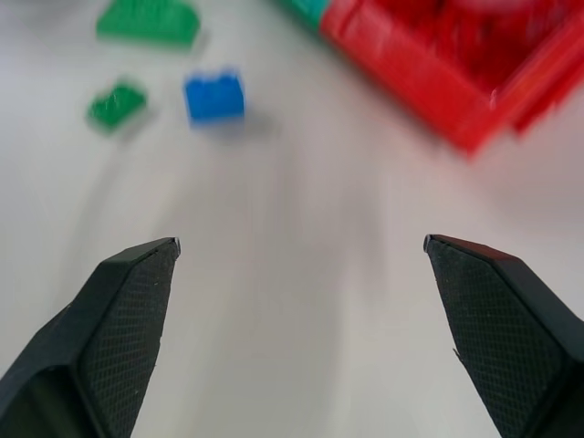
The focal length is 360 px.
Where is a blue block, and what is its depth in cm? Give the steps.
Location: (214, 97)
Endpoints: (185, 101), (244, 93)
Size in pixels = sqrt((244 - 185)^2 + (101 - 93)^2) = 60 px
True size: about 3.3 cm
Depth = focal length * true size / size in pixels = 360 * 3.3 / 60 = 19.8 cm
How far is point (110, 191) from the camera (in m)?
0.20
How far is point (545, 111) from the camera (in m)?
0.19
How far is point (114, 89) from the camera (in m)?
0.21
